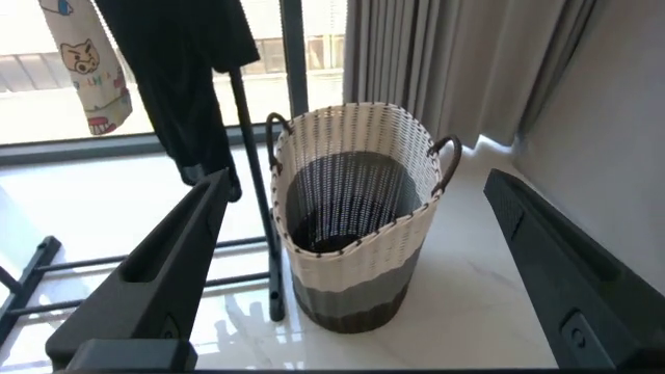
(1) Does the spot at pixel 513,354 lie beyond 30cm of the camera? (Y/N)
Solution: Y.
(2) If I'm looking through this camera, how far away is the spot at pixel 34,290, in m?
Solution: The spot at pixel 34,290 sits about 0.879m away.
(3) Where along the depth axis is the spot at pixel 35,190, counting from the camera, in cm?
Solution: The spot at pixel 35,190 sits about 111.5cm away.
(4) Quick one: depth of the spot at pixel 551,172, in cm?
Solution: 115.6cm, roughly.
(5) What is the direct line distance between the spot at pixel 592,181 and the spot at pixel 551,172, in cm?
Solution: Around 15.0cm, point to point.
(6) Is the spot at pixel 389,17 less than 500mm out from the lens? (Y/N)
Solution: N.
